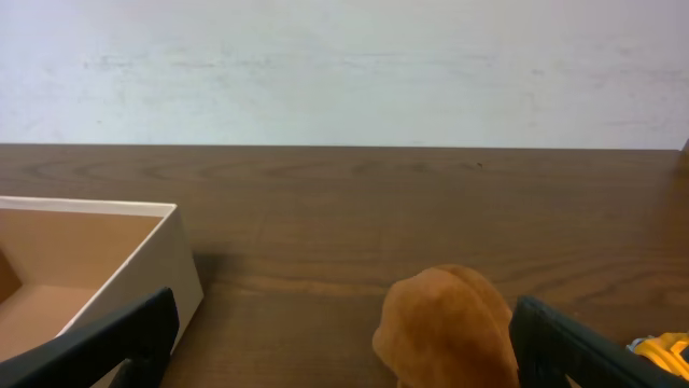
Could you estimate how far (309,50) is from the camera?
0.533 metres

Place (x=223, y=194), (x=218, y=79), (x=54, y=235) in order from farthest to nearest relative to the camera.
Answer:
1. (x=218, y=79)
2. (x=223, y=194)
3. (x=54, y=235)

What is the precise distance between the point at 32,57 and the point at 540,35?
2.612 ft

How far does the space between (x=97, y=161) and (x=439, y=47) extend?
581 millimetres

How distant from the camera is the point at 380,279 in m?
0.343

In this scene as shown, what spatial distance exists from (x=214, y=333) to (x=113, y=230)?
0.119 meters

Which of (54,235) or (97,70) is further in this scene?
(97,70)

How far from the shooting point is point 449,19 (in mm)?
508

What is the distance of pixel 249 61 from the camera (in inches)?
21.48

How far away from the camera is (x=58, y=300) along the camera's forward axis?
12.55 inches

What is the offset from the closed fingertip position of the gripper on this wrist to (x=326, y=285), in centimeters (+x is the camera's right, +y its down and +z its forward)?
(-1.4, 5.4, 24.3)

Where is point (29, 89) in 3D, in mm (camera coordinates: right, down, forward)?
(-529, -174, 588)

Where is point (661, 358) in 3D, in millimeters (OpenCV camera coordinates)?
(205, 106, 222)

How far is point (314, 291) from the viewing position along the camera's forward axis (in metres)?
0.329

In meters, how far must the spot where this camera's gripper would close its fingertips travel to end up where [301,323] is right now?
0.220

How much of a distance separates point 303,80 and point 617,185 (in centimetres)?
48.9

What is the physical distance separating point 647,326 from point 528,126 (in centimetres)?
37.1

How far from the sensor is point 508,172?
52.8cm

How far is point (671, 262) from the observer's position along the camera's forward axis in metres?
0.358

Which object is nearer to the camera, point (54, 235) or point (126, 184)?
point (54, 235)

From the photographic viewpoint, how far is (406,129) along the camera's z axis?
59.4 cm

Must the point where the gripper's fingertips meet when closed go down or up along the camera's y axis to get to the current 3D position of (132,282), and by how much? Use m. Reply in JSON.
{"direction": "down", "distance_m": 0.023}

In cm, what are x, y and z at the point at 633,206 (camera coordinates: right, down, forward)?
(37.8, 1.8, 44.7)

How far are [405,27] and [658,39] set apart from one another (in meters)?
0.373

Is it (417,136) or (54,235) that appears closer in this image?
(54,235)

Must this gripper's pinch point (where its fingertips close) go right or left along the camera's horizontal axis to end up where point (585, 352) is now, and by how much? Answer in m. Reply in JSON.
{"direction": "right", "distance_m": 0.047}

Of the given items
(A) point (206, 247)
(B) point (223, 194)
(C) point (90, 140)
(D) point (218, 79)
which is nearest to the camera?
(A) point (206, 247)
